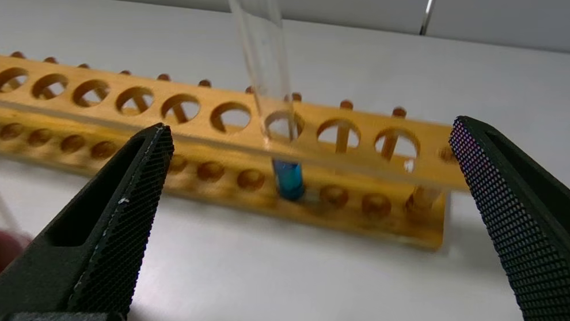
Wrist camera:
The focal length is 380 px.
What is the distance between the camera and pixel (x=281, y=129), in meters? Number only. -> 0.190
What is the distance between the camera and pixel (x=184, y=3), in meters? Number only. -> 0.408
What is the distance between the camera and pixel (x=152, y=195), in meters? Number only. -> 0.107
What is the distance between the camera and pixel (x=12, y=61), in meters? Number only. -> 0.237
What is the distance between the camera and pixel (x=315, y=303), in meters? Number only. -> 0.233
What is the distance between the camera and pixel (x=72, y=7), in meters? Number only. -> 0.420
